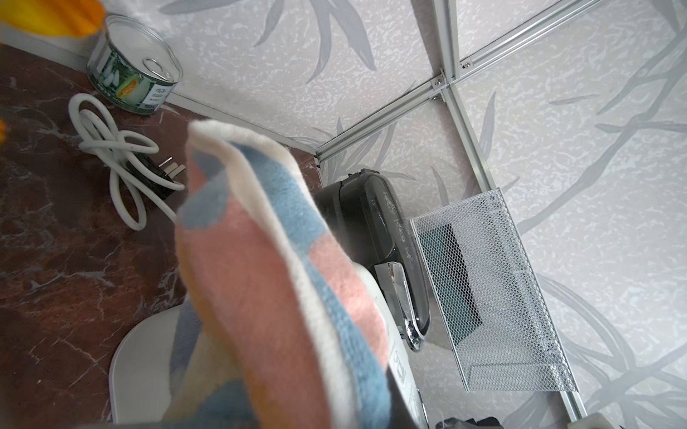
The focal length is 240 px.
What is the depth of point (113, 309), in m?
0.232
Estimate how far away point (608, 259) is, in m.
0.467
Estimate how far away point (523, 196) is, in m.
0.530
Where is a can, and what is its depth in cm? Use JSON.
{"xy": [134, 72], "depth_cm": 26.3}
